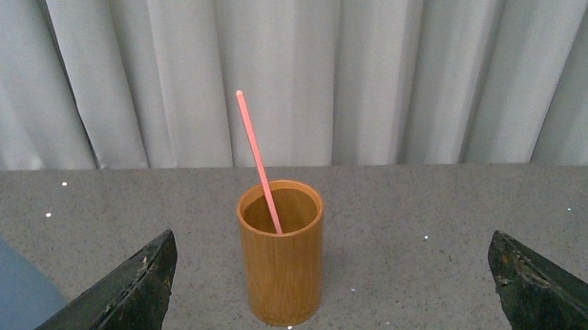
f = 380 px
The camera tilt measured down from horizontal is 33 degrees.
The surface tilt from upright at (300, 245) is 0 degrees.
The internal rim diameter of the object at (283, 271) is 7.5 centimeters.
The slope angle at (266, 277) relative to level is 89 degrees.
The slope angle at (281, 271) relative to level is 89 degrees.
